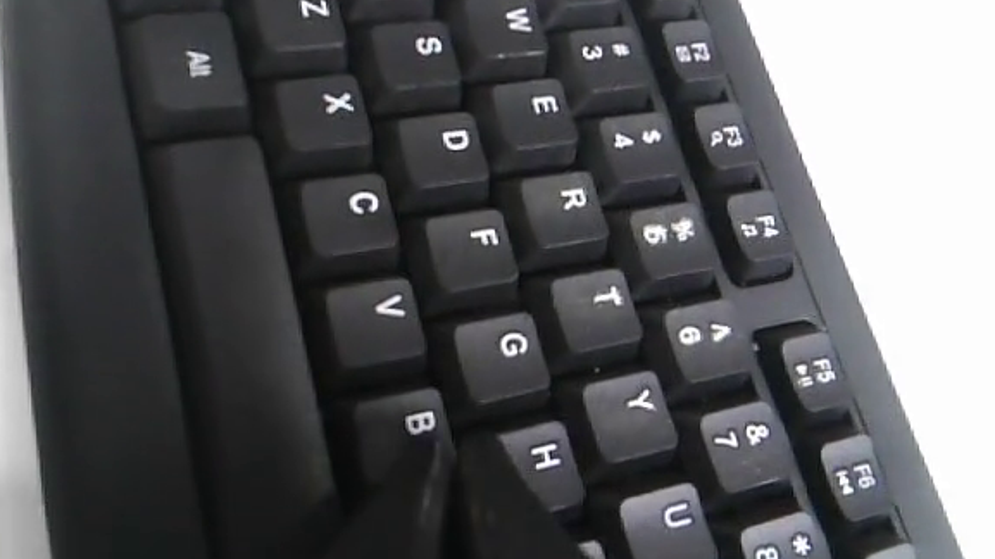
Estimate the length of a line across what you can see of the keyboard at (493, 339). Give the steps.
True size ≈ 14.9 cm
Edge pixels: (28, 339), (873, 339)
Size in pixels = 873 - 28 = 845 px
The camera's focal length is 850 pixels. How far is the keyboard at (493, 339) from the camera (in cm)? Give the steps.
Distance from the camera = focal length * true size / size in pixels = 850 * 14.9 / 845 = 15.0 cm
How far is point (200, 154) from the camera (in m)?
0.138
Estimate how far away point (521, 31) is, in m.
0.162
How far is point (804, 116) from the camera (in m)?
0.206
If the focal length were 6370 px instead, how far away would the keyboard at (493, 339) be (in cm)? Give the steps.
Distance from the camera = focal length * true size / size in pixels = 6370 * 14.9 / 845 = 112.3 cm
